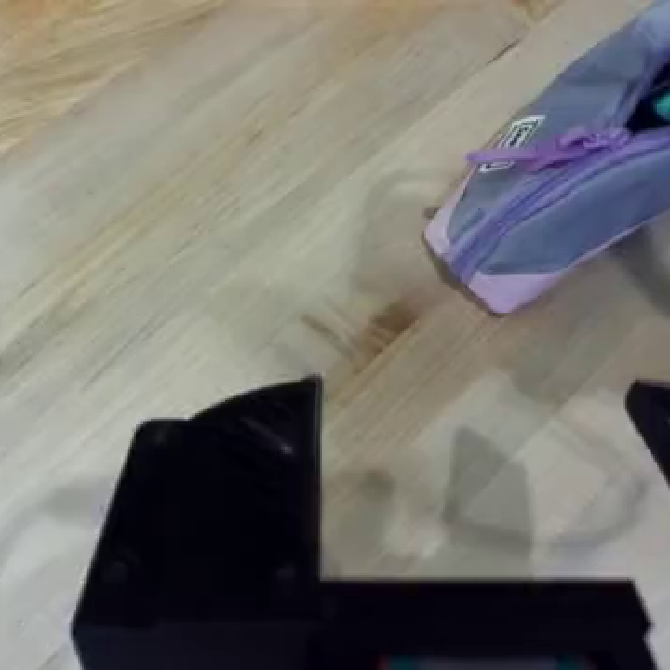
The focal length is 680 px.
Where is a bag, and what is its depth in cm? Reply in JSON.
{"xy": [505, 222], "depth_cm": 33.2}
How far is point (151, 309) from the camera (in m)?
0.370
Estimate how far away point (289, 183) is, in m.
0.399
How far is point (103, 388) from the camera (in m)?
0.357
